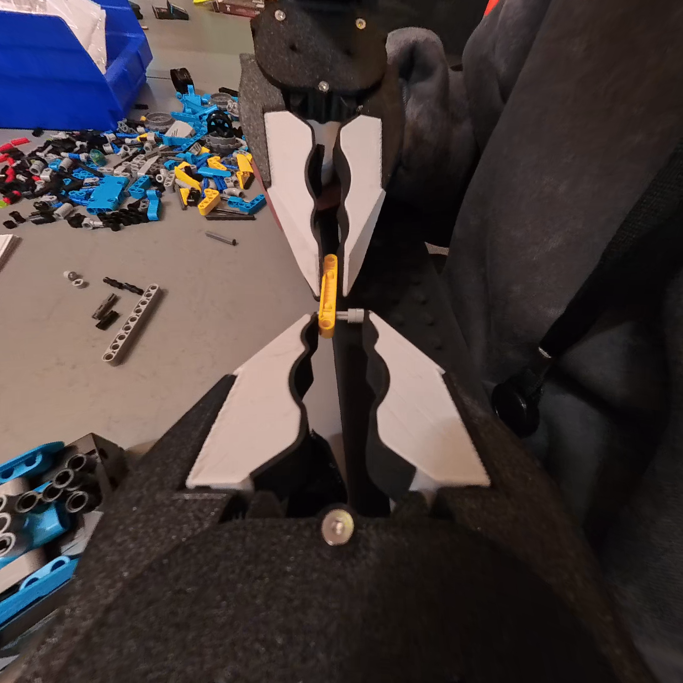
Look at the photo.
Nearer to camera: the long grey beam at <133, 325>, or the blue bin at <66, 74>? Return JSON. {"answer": "long grey beam"}
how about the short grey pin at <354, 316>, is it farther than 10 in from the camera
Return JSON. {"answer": false}
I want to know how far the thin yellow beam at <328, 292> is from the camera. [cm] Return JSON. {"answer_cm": 15.2}
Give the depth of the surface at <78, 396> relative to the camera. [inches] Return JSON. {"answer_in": 7.2}
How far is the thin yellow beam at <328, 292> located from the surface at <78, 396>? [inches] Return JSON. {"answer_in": 6.9}
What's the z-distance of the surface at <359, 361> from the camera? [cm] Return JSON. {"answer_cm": 19.5}
